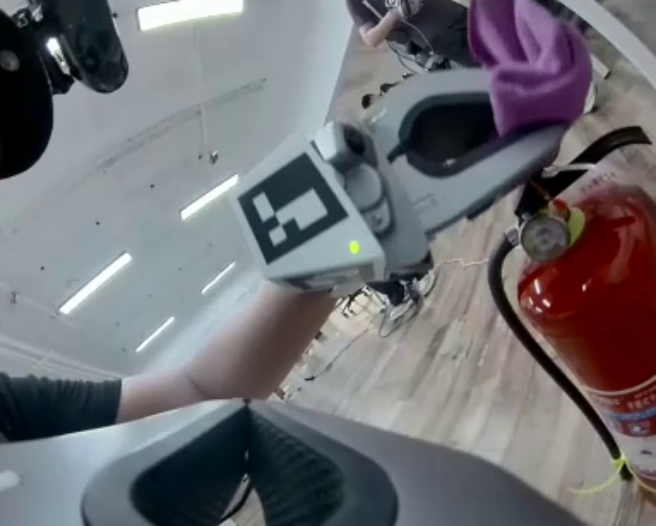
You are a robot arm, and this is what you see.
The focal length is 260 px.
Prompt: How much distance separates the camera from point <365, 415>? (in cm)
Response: Roughly 112.8 centimeters.

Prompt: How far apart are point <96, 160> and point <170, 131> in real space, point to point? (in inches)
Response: About 40.3 inches apart.

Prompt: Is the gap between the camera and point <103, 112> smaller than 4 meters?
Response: yes

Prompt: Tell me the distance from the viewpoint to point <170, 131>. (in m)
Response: Looks like 2.707 meters.

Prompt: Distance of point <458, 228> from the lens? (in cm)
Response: Point <458, 228> sits about 212.3 centimeters away.

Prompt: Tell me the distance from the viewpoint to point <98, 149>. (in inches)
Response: Close to 77.6 inches.

